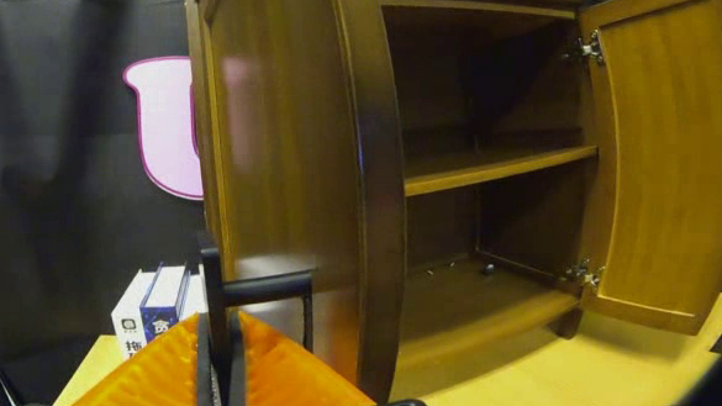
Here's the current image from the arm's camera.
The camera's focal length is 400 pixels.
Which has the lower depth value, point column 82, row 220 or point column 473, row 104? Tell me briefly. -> That would be point column 82, row 220.
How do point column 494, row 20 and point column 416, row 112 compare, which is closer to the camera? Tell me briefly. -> Point column 494, row 20 is in front.
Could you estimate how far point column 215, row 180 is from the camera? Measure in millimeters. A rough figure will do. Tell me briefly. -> Maybe 333mm.
